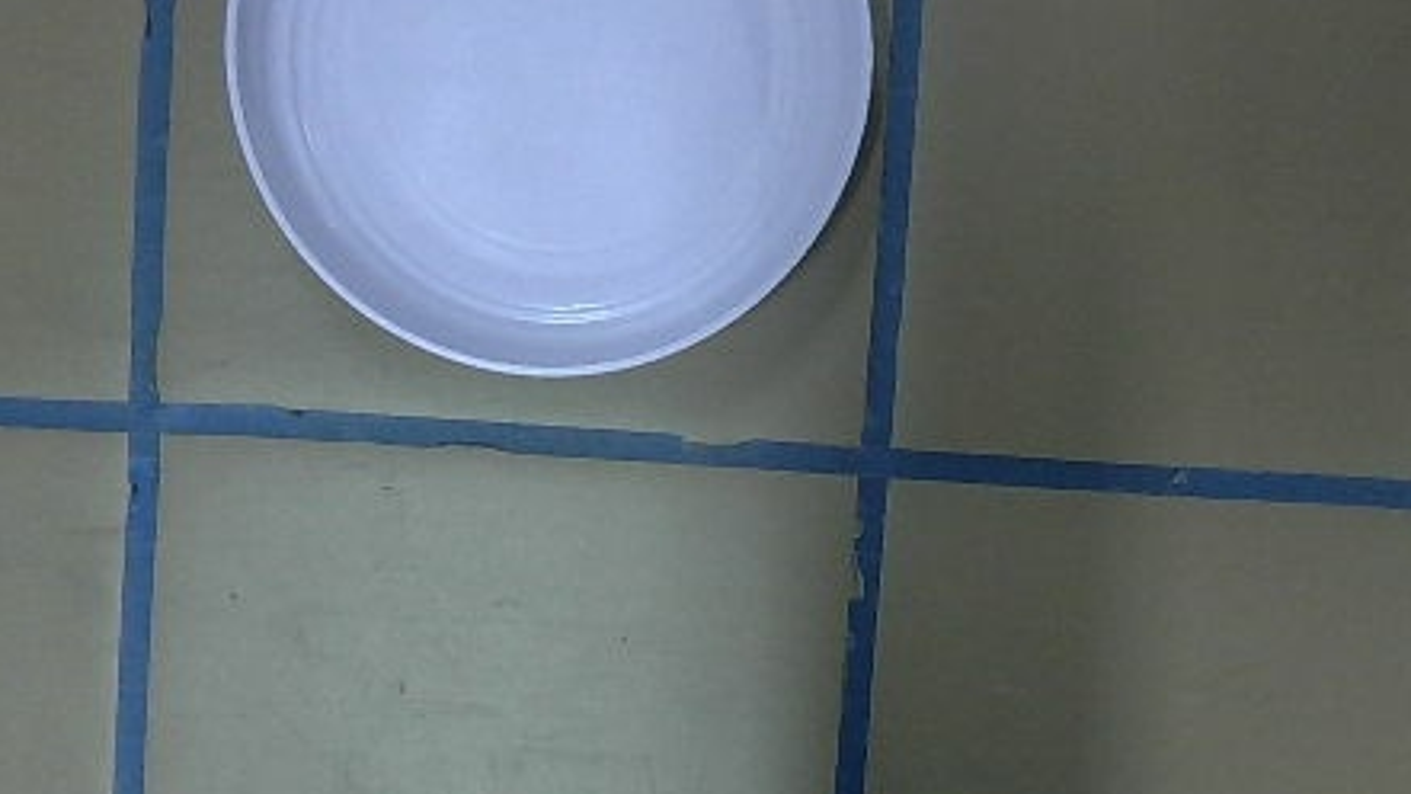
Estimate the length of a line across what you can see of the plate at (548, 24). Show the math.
Physical size ≈ 20.1 cm
Opposite edges: (225, 48), (868, 48)
Size in pixels = 868 - 225 = 643 px
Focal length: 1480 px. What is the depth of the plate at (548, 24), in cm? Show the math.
Distance = focal length · physical size / size in pixels = 1480 · 20.1 / 643 = 46.3 cm
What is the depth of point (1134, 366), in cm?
49.9
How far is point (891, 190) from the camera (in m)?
0.493
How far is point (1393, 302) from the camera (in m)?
0.499
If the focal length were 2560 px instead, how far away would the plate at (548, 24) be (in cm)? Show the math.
Distance = focal length · physical size / size in pixels = 2560 · 20.1 / 643 = 80.0 cm
